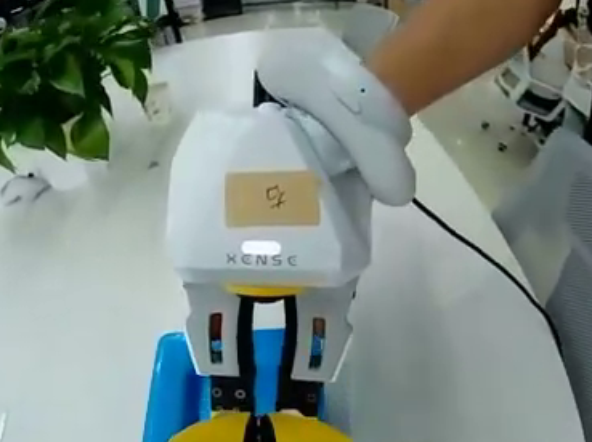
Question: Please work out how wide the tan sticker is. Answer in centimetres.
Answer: 1.5 cm

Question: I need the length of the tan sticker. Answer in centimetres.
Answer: 2.5 cm

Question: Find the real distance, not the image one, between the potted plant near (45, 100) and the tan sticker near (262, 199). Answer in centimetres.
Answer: 42.5 cm

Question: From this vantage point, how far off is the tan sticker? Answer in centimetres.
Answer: 9.2 cm

